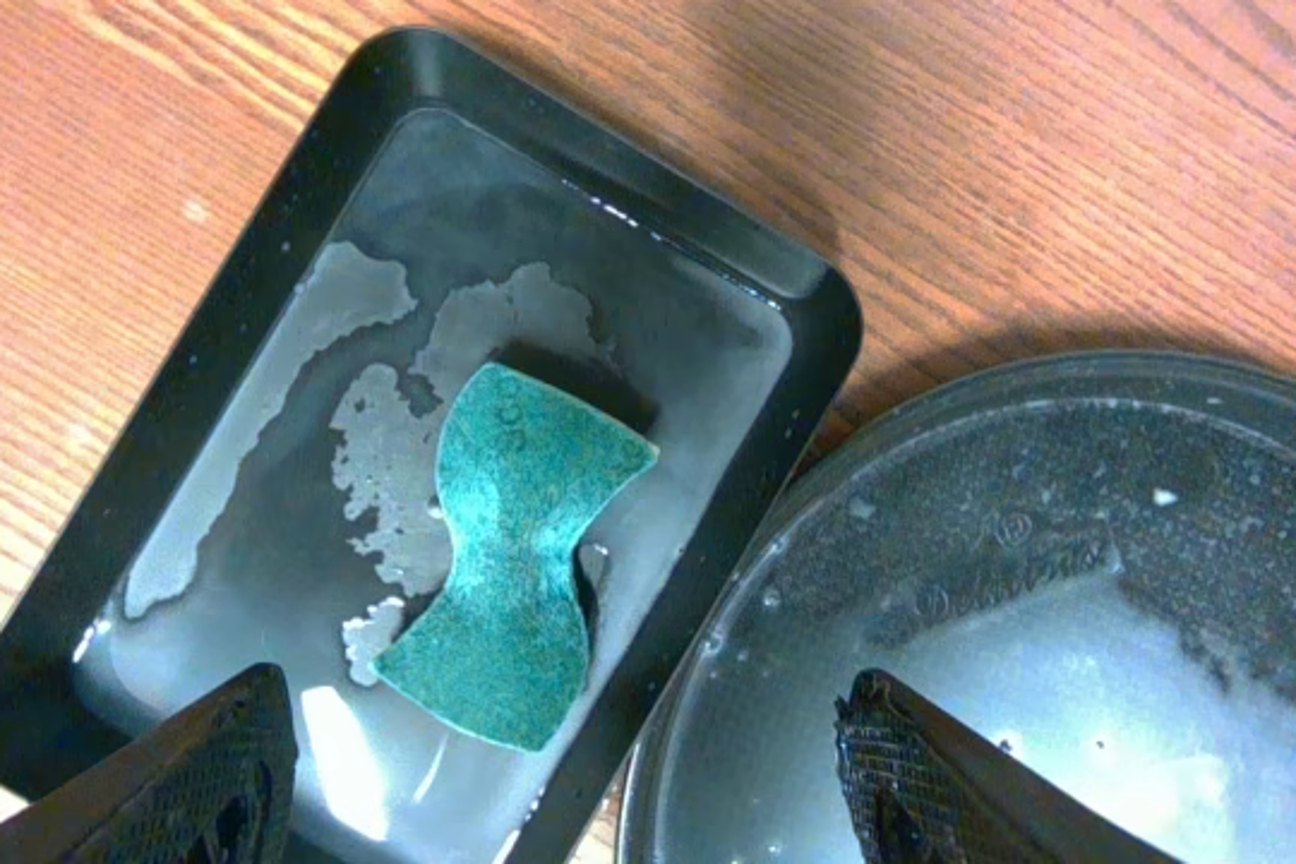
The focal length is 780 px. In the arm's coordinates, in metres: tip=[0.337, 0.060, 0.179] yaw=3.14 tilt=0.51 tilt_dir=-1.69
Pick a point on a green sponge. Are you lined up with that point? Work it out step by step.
Green sponge: pixel (517, 553)
Spot straight below the gripper: (530, 558)
Error right in the picture ≈ -0.005 m
Error up in the picture ≈ 0.002 m
Picture right, in the arm's axes = (cos(yaw), sin(yaw)) = (cos(3.14), sin(3.14)) = (-1.000, 0.002)
Picture up, in the arm's axes = (-sin(yaw), cos(yaw)) = (-0.002, -1.000)
Move = error right × picture right + error up × picture up = -0.005 × (-1.000, 0.002) + 0.002 × (-0.002, -1.000) = (0.005, -0.002) m
New position = tip + move = (0.337, 0.060) + (0.005, -0.002) = (0.342, 0.058) m
Length of the move = √(0.005² + (-0.002)²) = 0.005 m
Lined up (within 0.02 m)? 0.005 < 0.02, so yes
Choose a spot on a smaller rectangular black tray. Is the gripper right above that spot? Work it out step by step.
Smaller rectangular black tray: pixel (229, 387)
Spot straight below the gripper: (530, 558)
Error right in the picture ≈ -0.107 m
Error up in the picture ≈ 0.058 m
Picture right, in the arm's axes = (cos(yaw), sin(yaw)) = (cos(3.14), sin(3.14)) = (-1.000, 0.002)
Picture up, in the arm's axes = (-sin(yaw), cos(yaw)) = (-0.002, -1.000)
Move = error right × picture right + error up × picture up = -0.107 × (-1.000, 0.002) + 0.058 × (-0.002, -1.000) = (0.107, -0.058) m
New position = tip + move = (0.337, 0.060) + (0.107, -0.058) = (0.444, 0.002) m
Length of the move = √(0.107² + (-0.058)²) = 0.122 m
Lined up (within 0.02 m)? 0.122 ≥ 0.02, so no
